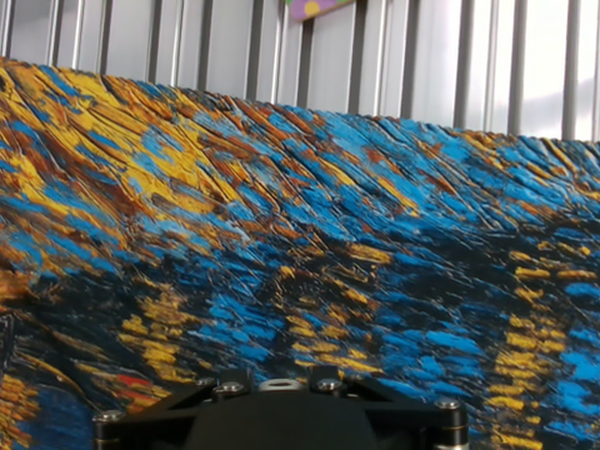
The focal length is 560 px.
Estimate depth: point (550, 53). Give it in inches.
Roughly 17.6 in.
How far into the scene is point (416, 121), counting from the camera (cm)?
Roughly 44.3 cm.
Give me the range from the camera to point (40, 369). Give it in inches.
Roughly 16.9 in.
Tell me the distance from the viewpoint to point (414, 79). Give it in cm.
Roughly 44.8 cm.
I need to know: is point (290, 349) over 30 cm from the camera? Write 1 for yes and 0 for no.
1
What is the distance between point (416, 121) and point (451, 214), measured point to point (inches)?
Roughly 3.0 in.
